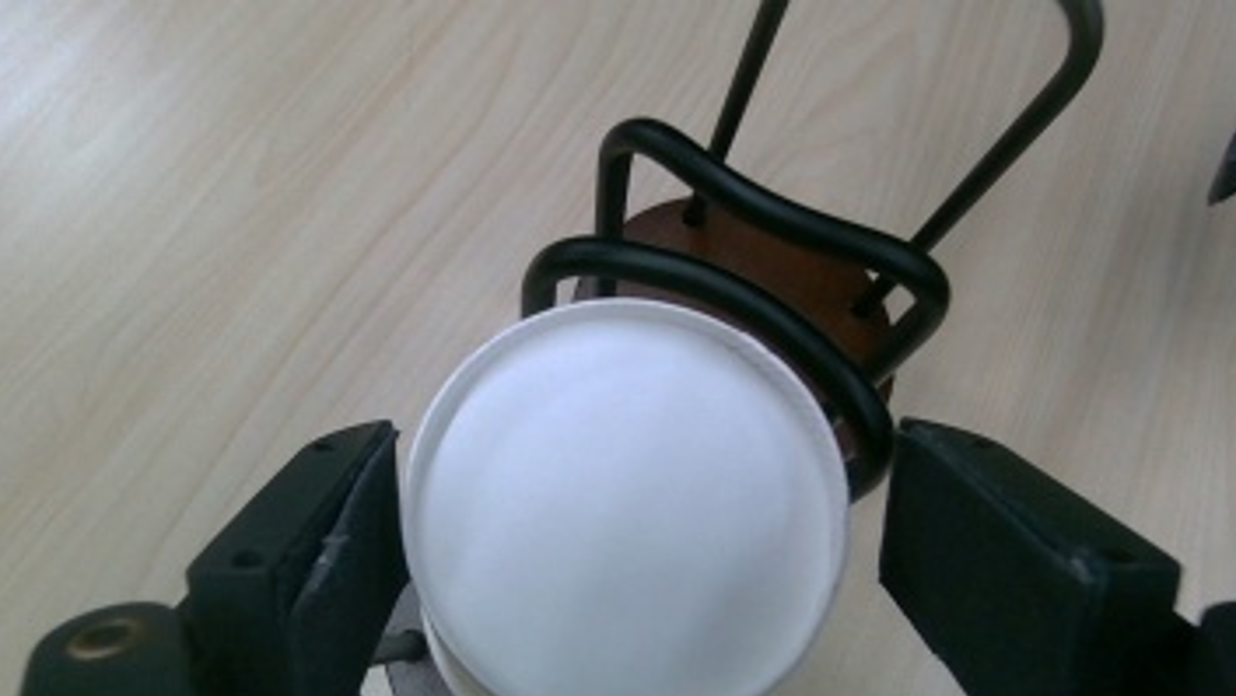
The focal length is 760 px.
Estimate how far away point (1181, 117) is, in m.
0.30
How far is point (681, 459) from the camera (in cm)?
8.1
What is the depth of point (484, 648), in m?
0.09
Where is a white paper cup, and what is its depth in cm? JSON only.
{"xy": [625, 519], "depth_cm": 8.1}
